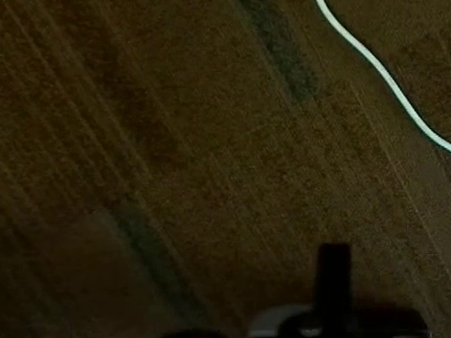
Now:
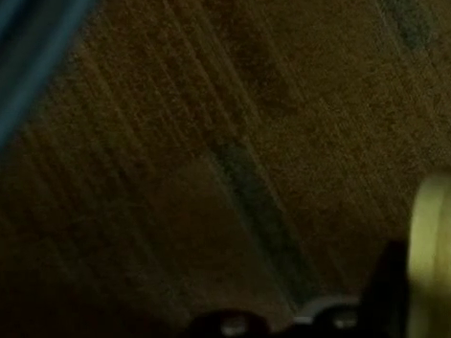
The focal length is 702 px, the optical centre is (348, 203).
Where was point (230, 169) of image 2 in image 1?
[123, 224]
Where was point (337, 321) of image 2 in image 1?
on the gripper
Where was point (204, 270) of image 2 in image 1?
[105, 318]
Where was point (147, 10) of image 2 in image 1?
[28, 72]
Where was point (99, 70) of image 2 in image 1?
out of view
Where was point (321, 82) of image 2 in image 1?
[210, 137]
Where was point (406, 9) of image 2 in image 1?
[293, 61]
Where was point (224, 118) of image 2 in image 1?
[114, 175]
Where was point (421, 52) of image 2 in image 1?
[310, 103]
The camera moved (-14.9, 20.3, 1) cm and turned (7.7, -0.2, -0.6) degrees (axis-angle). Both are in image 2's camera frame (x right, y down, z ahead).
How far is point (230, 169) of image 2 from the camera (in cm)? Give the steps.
Same point in image 1: (123, 224)
Lens distortion: small
Corrected for the turn = (123, 224) rotated by (-7.7, 0.2, 0.6) degrees = (122, 317)
Parallax in y = 317 - 169 = 148 px
Pixels from centre = 317 - 203 = 114 px
Depth = (focal length * move down - pixels from centre * move ahead) / parallax = (702 * 20.3 - 114 * 1) / 148 = (14250.6 - 114) / 148 = 14136.6 / 148 = 95.5 cm
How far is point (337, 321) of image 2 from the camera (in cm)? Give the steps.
Same point in image 1: it moves with the camera, so can't triangulate
Depth by eye: about 12.5 cm
